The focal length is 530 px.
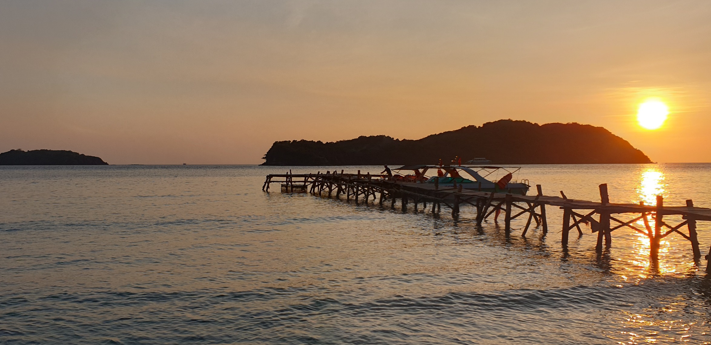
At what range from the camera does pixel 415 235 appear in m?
24.5

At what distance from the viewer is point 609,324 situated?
10.0 m

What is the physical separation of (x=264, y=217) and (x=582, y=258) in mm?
20005

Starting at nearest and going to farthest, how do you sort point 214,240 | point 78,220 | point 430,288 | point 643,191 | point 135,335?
point 135,335 → point 430,288 → point 214,240 → point 78,220 → point 643,191

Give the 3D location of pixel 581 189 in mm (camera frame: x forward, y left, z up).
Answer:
(67937, -28287, -2129)

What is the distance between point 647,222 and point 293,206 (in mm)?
27241

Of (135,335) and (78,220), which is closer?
(135,335)

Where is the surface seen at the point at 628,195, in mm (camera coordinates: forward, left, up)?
(59872, -30047, -2539)

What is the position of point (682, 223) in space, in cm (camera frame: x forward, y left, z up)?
(1877, -1125, -176)

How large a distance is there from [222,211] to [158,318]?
27.4 meters

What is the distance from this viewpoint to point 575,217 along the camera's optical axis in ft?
80.5

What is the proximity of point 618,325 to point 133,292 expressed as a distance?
10658 millimetres

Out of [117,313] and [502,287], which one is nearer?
[117,313]

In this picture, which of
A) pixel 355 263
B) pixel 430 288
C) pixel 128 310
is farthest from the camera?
pixel 355 263

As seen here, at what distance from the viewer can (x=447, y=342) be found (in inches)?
354

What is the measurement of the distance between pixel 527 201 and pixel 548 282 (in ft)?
37.6

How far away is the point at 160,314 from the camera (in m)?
10.8

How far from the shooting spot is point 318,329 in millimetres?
9673

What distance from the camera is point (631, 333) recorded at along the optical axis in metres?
9.51

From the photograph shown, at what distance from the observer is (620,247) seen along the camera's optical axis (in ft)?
68.5

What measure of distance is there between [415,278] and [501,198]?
47.8 feet

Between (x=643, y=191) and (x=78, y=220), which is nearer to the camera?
(x=78, y=220)

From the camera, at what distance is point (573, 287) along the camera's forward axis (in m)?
13.4
